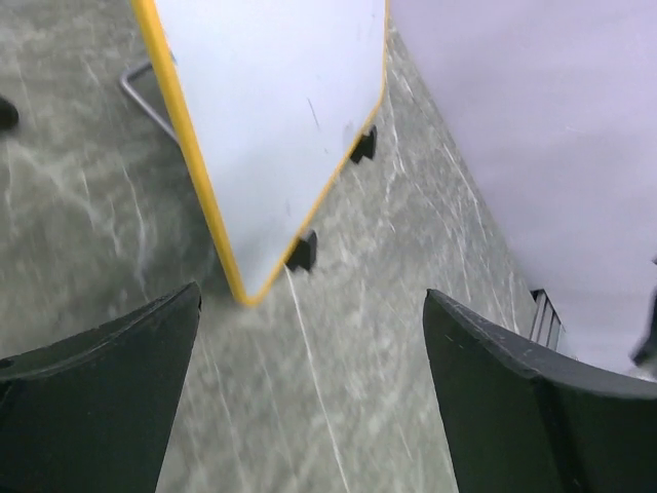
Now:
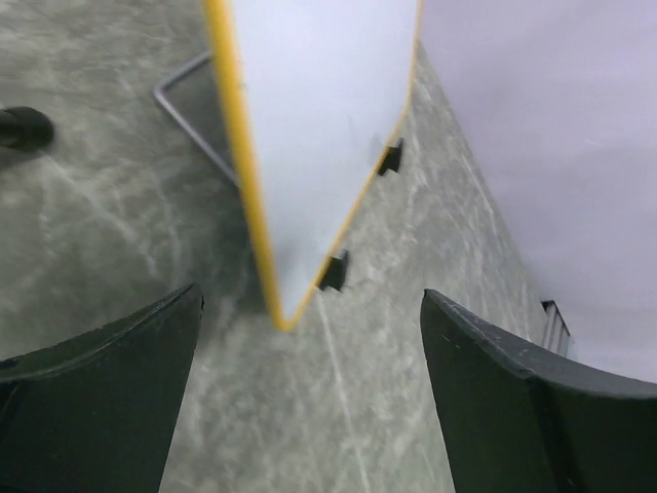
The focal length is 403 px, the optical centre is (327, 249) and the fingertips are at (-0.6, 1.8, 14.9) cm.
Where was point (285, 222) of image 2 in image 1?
[248, 206]
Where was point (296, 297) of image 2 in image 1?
[261, 276]
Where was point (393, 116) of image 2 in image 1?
[367, 106]
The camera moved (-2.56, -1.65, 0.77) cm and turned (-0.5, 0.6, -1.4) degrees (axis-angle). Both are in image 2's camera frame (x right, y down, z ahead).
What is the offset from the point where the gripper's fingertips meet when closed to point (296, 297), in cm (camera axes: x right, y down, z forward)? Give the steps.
In image 1: (261, 276)
Lens distortion: small
Corrected for the turn = (261, 276) rotated by (0.5, -0.6, 1.4) degrees = (256, 271)
Shift in x = 256 - 296 = -40 px
Pixels from centre = 256 - 327 = -71 px
Depth = (focal length × move right - pixels from centre × move ahead) / shift = (403 × (-2.56) - (-71) × 0.77) / (-40) = (-1031.68 - (-54.67)) / (-40) = -977.01 / (-40) = 24.4 cm
Right of the camera = (x - centre x) × depth / focal length = (296 - 327) × 24.4 / 403 = -1.9 cm
Down from the camera = (y - centre y) × depth / focal length = (297 - 249) × 24.4 / 403 = 2.9 cm
From the fingertips = (right, down, depth) - fingertips = (-1.9, 2.9, 24.4) - (-0.6, 1.8, 14.9) = (-1.3, 1.1, 9.5) cm
Between the fingers? no
